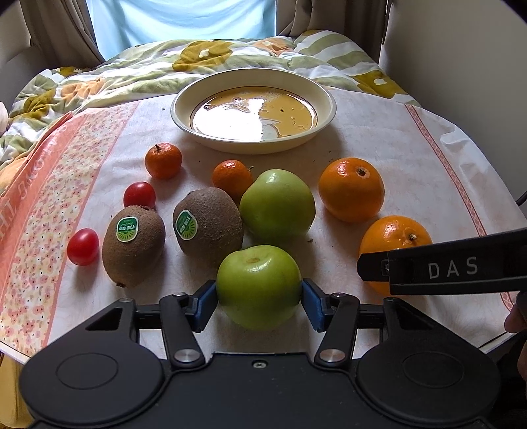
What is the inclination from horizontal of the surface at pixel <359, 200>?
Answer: 54 deg
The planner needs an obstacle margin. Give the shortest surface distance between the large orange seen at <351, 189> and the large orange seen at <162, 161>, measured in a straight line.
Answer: 0.134 m
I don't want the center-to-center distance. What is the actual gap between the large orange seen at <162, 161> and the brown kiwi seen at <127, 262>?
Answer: 0.057 m
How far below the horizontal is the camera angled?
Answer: 55 deg
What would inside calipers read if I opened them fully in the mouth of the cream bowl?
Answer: 0.194 m
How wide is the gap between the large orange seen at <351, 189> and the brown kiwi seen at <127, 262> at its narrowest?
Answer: 0.128 m
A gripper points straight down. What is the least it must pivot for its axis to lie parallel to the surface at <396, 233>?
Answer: 66 deg
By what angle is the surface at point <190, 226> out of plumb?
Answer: 56 deg
